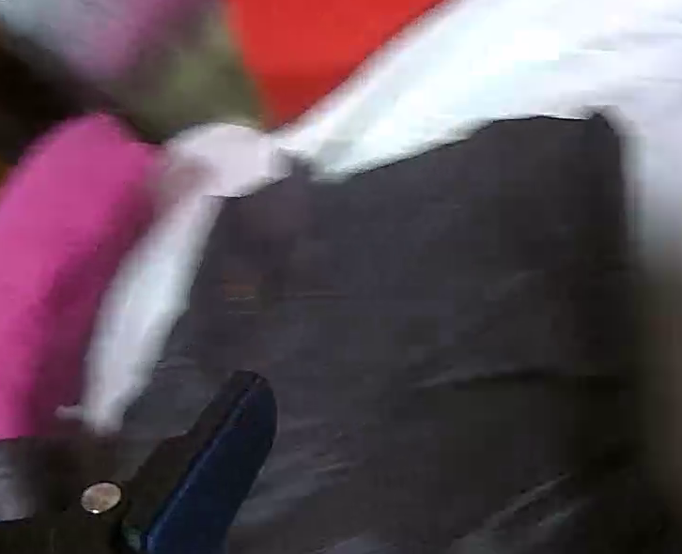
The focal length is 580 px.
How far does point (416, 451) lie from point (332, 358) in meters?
0.087

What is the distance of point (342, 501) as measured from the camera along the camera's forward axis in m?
0.206

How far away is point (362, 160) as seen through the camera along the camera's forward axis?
1.263 feet

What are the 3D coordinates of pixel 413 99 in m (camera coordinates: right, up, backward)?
(0.047, 0.119, -0.375)

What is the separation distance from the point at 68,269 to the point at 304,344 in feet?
0.909

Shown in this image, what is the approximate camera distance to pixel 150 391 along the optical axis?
0.454 metres

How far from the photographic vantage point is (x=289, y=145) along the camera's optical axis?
48.4 cm

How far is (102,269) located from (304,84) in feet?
0.859

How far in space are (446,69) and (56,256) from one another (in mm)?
354

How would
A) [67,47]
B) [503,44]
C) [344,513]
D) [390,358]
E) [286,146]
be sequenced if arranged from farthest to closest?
[67,47] → [286,146] → [503,44] → [390,358] → [344,513]

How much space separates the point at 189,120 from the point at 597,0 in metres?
0.773

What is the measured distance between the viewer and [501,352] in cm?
18.9

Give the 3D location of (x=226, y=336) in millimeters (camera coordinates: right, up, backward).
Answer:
(-78, -40, -385)

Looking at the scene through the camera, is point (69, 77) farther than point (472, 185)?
Yes

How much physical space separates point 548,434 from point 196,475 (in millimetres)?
109

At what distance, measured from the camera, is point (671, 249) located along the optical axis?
7.22 inches

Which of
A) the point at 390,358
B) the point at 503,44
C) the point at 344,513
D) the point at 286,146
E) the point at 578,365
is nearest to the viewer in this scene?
the point at 578,365

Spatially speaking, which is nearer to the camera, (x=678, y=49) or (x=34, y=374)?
(x=678, y=49)

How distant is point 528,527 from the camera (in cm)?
14.5

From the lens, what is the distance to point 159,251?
50.5 centimetres

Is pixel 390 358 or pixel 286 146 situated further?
pixel 286 146

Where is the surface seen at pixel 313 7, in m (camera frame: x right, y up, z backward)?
(-0.037, 0.254, -0.516)

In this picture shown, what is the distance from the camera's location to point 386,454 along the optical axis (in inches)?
8.07
